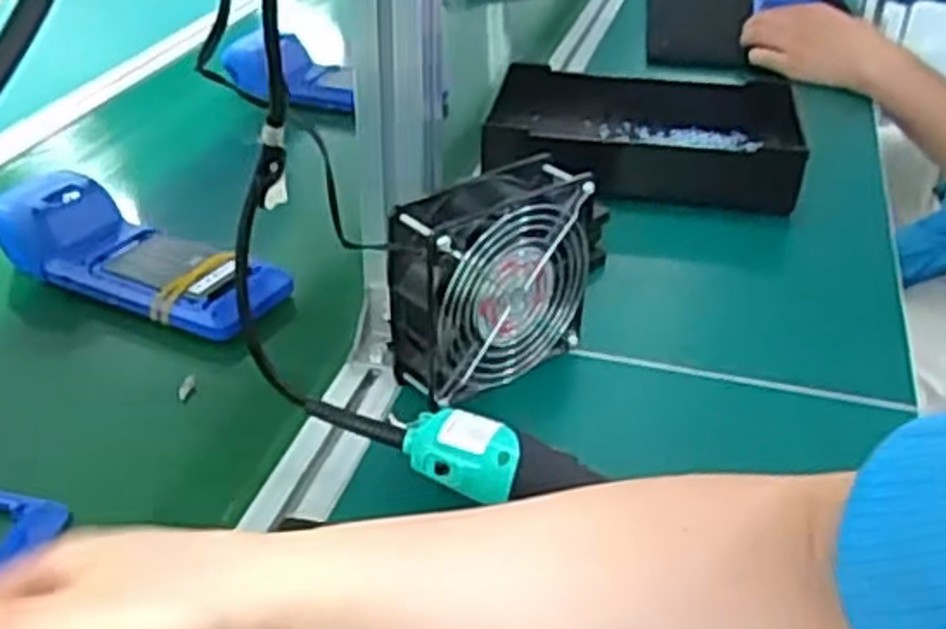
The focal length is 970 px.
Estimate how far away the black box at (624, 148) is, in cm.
83.0
